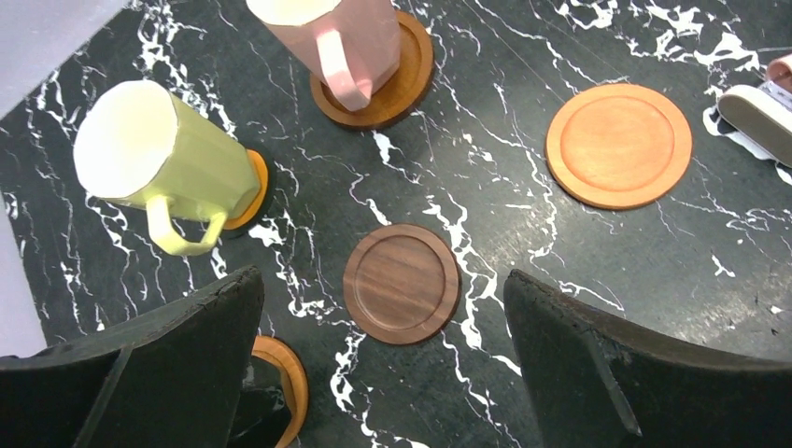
Approach-axis distance from fingertips to the pink cup at x=339, y=35, please.
A: 15.8 centimetres
B: 7.6 centimetres
C: 32.9 centimetres

A

Is the tool tip left of the pink cup at x=339, y=35?
A: Yes
B: No

B

